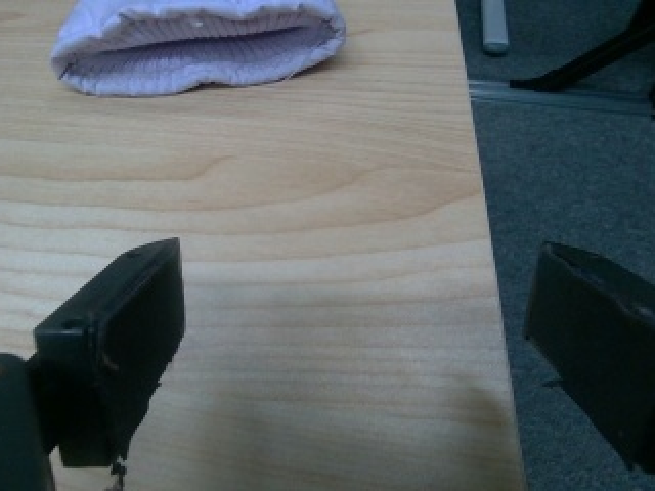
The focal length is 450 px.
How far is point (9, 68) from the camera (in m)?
0.202
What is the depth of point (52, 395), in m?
0.064
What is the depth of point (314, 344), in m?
0.117
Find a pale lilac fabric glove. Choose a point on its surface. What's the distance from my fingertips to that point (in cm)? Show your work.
Where the fingertips would meet: at (345, 271), depth: about 11.2 cm
Pale lilac fabric glove: at (138, 46), depth: about 17.5 cm
Forward = object depth - fingertip depth = 17.5 - 11.2 = 6.3 cm
Right of the fingertips: about -7.7 cm
Down from the fingertips: about -8.5 cm
Total distance = sqrt(forward^2 + right^2 + down^2) = sqrt(6.3^2 + (-7.7)^2 + (-8.5)^2) = 13.1 cm
